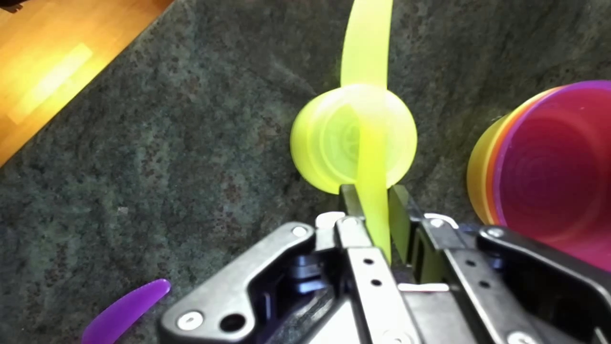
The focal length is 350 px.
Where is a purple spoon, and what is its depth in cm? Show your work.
Position in the image: (120, 316)
Edges: (115, 302), (134, 322)
Size in the image = √((134 − 115)² + (322 − 302)²) = 28 px
Actual size ≈ 2.0 cm
Depth = focal length × actual size / size in the image = 350 × 2.0 / 28 = 25.0 cm
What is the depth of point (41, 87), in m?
1.119
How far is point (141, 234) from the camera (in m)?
0.257
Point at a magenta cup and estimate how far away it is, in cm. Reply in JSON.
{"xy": [552, 168], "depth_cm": 25.2}
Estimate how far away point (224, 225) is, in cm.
25.9
